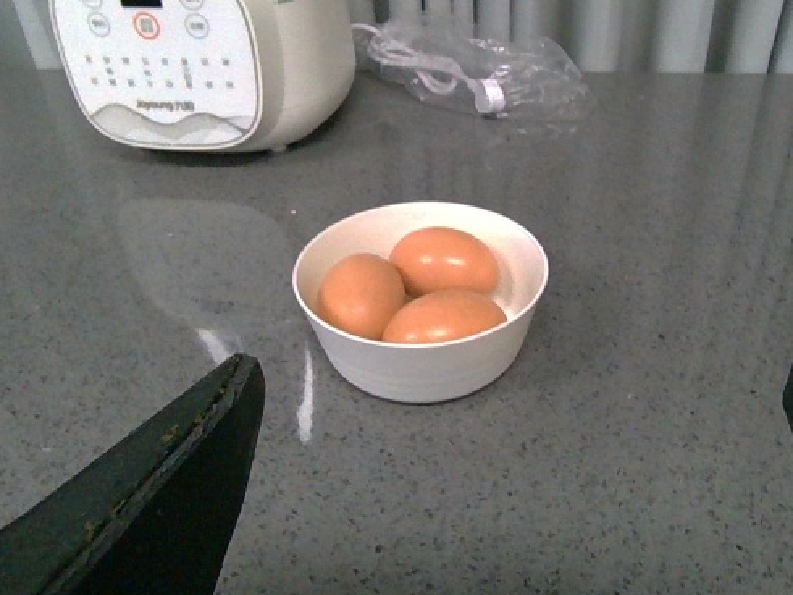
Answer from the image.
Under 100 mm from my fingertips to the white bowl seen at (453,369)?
no
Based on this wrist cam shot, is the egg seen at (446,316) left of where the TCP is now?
yes
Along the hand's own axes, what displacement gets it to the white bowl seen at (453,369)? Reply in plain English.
In the end effector's own frame, reaching the white bowl seen at (453,369) takes a move of 11 mm to the left, 118 mm down and 129 mm forward.
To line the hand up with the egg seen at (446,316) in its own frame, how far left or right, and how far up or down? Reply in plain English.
To center the egg seen at (446,316) on the tool axis, the gripper moves 14 mm to the left and 102 mm down.
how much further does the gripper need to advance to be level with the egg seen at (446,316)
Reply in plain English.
Along the tool axis, the egg seen at (446,316) sits beyond the tool tip by 146 mm.
